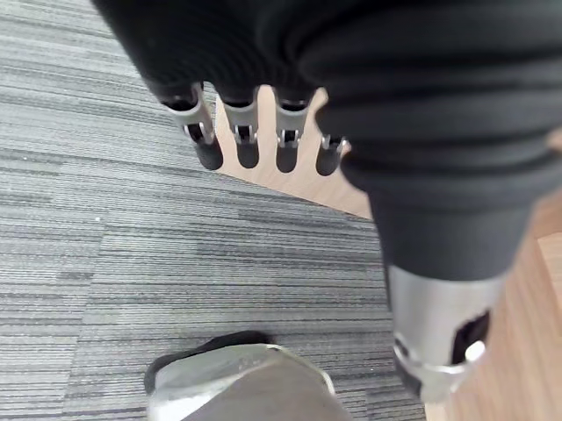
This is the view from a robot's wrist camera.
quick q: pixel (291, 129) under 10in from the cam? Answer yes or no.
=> yes
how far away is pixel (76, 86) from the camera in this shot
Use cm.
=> ~53.6cm
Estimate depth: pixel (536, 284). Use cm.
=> ~56.1cm
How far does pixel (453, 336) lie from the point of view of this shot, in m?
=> ~0.054m
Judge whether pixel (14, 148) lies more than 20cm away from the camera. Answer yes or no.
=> yes
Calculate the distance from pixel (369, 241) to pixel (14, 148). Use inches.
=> ~27.2in
